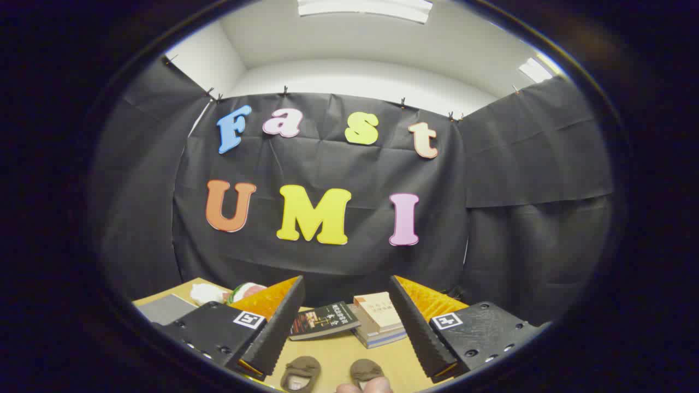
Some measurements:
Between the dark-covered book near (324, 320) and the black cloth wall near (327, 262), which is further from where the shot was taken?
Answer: black cloth wall
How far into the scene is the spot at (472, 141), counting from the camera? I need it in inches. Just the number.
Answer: 36.4
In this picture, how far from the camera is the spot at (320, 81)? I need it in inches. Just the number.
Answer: 39.7
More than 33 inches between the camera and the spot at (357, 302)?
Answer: No
